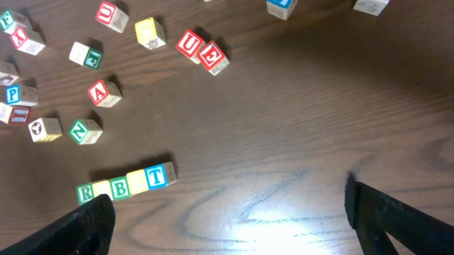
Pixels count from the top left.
If the hand keeps moving straight where it points, how far until the fingertips are level with the pale yellow cube seen at (137, 184)? Answer in a sentence.
The approach depth from the fingertips to the pale yellow cube seen at (137, 184) is about 18.2 centimeters.

Gripper needs to go left or right to reach the pale yellow cube seen at (137, 184)? Answer in a sentence.
To reach the pale yellow cube seen at (137, 184), the hand has to go left.

Q: lateral offset of the pale block seen at (45, 128) from the end effector's fingertips. Answer in a sentence.
The horizontal offset in the image from the tool tip to the pale block seen at (45, 128) is 28.6 centimeters to the left.

